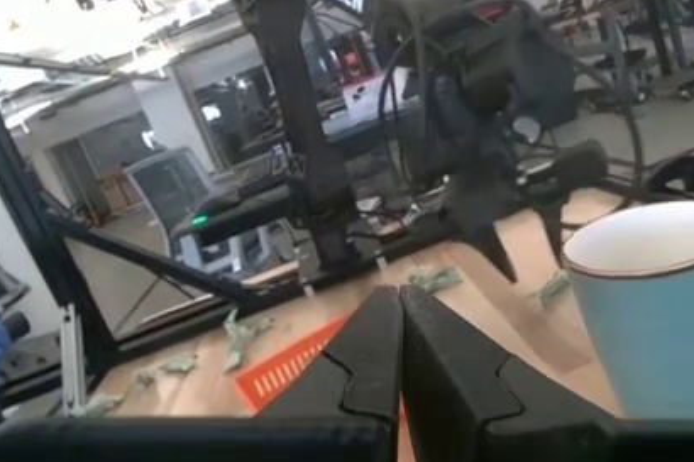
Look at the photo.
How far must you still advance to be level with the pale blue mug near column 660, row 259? 154 mm
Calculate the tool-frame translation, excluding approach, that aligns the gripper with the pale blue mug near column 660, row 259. right 147 mm / down 64 mm
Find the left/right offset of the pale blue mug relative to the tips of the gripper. right 147 mm
